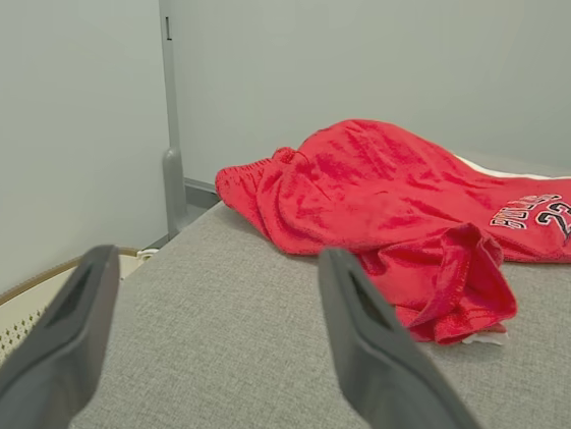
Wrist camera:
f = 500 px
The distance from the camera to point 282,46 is 37.2 inches.
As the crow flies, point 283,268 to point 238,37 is 28.3 inches.
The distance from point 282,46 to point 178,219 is 14.7 inches.
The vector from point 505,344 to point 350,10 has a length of 27.5 inches.
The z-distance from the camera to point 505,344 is 12.1 inches.
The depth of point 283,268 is 14.4 inches.
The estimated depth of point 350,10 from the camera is 34.2 inches.
